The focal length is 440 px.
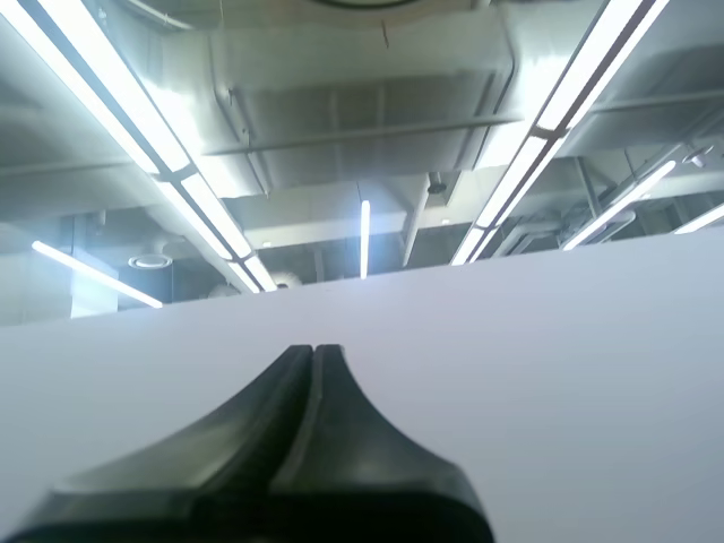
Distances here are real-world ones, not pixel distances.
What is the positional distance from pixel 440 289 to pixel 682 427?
301 millimetres

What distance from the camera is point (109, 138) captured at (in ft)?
6.645

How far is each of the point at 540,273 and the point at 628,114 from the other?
228.8 centimetres

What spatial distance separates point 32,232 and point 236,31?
92.71 inches

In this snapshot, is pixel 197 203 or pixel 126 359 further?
pixel 197 203

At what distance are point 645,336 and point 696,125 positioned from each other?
267.0cm

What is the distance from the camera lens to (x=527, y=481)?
0.454 m

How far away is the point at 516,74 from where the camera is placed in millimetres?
1945

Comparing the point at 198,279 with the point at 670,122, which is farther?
the point at 198,279

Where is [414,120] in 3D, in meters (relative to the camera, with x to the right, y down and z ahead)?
(0.219, -0.741, 2.169)

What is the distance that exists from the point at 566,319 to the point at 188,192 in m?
2.093

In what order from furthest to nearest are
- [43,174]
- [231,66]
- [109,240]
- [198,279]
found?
1. [198,279]
2. [109,240]
3. [43,174]
4. [231,66]

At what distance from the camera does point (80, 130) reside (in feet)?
6.421

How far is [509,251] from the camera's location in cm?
471.5

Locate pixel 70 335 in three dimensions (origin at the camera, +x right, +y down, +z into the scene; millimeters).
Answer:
(-328, 71, 478)

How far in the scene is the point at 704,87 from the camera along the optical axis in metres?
2.191

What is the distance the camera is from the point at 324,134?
86.12 inches

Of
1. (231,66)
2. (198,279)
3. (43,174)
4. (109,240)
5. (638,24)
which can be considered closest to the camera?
(638,24)

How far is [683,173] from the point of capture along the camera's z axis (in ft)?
13.136

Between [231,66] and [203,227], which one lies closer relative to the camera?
[231,66]

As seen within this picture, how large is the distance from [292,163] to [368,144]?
16.85 inches

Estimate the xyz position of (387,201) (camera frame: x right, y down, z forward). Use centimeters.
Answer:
(15.8, -62.8, 404.0)

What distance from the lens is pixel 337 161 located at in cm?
243.1
